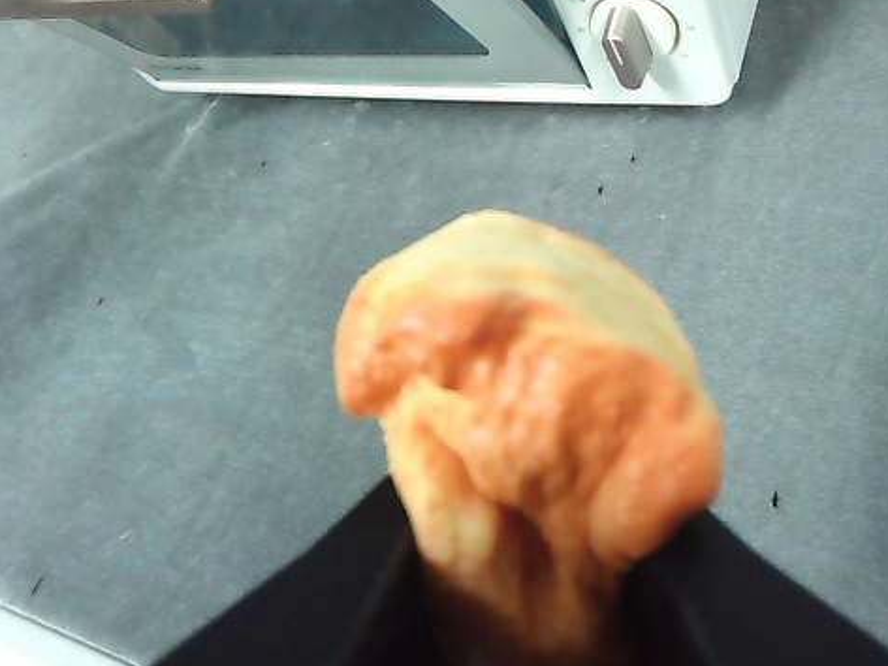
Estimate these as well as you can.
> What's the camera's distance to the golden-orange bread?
8.0cm
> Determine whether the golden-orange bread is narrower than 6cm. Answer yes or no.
Yes
